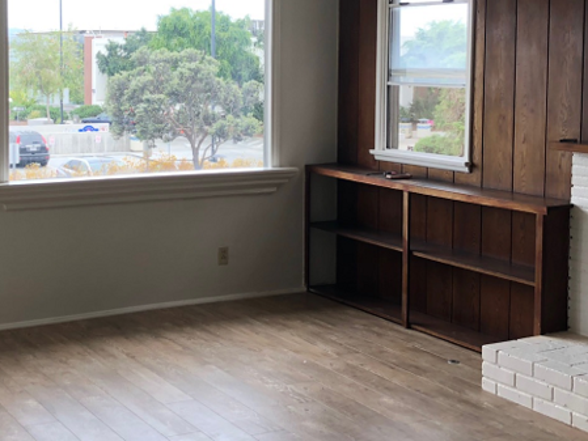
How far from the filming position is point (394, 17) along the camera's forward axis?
5466 millimetres

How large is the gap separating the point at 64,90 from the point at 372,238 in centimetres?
175

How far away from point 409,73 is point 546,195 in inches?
42.7

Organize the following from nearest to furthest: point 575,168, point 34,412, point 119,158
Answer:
1. point 34,412
2. point 575,168
3. point 119,158

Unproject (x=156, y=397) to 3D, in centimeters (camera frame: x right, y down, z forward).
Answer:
(-53, 69, 402)

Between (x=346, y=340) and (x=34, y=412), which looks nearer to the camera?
(x=34, y=412)

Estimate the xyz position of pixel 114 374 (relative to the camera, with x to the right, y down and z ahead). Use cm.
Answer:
(-74, 64, 430)

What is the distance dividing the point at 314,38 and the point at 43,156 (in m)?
1.70

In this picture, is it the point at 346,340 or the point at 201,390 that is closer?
the point at 201,390

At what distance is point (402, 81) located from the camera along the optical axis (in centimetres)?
545

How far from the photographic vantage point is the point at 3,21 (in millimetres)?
4801

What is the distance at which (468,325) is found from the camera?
5224mm

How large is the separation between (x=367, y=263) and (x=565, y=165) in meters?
1.57

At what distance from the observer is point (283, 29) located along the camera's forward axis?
5.70m

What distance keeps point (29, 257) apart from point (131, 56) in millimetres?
1148

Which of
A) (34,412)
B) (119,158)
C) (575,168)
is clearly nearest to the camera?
(34,412)

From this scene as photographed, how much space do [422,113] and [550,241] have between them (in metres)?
1.19

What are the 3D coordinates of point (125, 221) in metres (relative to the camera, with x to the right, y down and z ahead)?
(-0.87, 0.01, 5.33)

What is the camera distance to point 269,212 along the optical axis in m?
5.85

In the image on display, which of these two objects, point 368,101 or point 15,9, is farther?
point 368,101

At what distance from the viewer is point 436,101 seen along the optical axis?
529 cm

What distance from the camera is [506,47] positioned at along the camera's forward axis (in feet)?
15.9

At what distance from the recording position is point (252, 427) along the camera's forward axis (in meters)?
3.72
